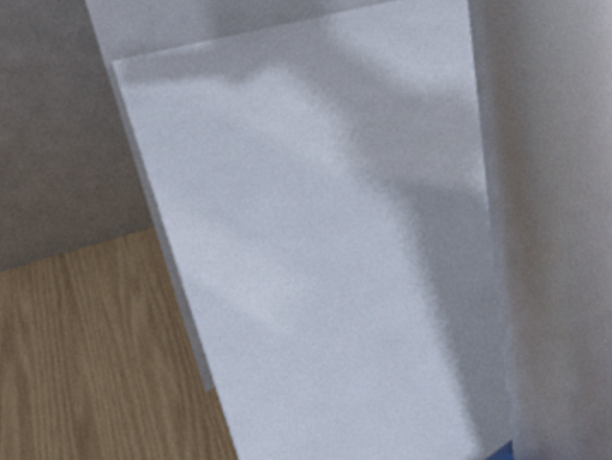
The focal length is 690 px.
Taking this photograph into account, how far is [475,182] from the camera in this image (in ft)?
2.578

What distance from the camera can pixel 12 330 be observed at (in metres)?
1.859

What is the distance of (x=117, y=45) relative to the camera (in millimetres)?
1079

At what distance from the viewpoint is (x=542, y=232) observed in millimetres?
270

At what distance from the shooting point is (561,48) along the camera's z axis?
227 mm

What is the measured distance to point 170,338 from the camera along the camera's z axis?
5.835 feet

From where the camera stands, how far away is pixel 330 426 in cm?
57.3

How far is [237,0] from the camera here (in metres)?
1.095

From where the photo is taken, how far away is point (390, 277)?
2.260ft
